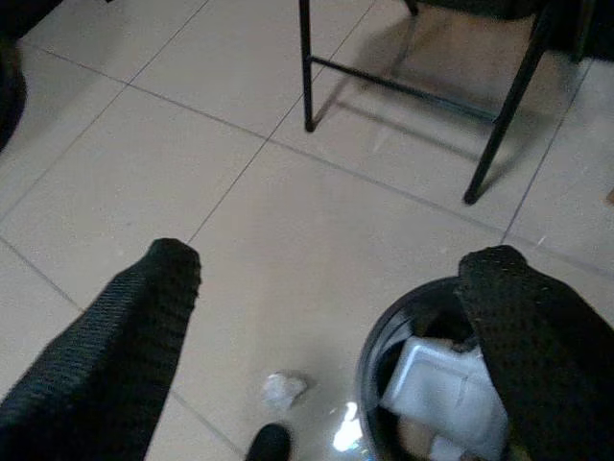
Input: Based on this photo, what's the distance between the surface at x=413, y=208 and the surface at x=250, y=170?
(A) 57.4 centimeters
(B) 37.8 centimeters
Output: (B) 37.8 centimeters
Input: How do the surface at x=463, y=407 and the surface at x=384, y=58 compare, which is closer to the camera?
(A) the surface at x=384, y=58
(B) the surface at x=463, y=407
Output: (B) the surface at x=463, y=407
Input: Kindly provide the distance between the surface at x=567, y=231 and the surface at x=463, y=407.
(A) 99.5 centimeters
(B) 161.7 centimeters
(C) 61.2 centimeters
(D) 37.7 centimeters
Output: (D) 37.7 centimeters
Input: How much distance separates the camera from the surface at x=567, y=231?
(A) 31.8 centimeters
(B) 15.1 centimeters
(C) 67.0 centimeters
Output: (C) 67.0 centimeters
